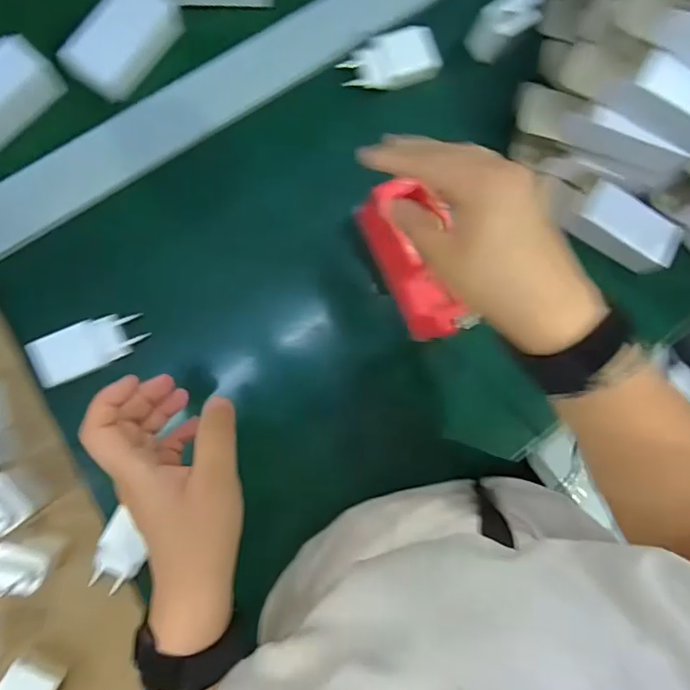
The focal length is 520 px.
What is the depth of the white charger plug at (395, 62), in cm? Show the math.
Opposite edges: (342, 84), (439, 52)
Physical size ≈ 9.4 cm
Size in pixels = √((439 - 342)² + (84 - 52)²) = 102 px
Distance from the camera = focal length · physical size / size in pixels = 520 · 9.4 / 102 = 47.9 cm
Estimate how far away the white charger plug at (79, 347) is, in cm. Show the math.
Opposite edges: (28, 360), (141, 314)
Physical size ≈ 9.7 cm
Size in pixels = √((141 - 28)² + (360 - 314)²) = 122 px
Distance from the camera = focal length · physical size / size in pixels = 520 · 9.7 / 122 = 41.3 cm
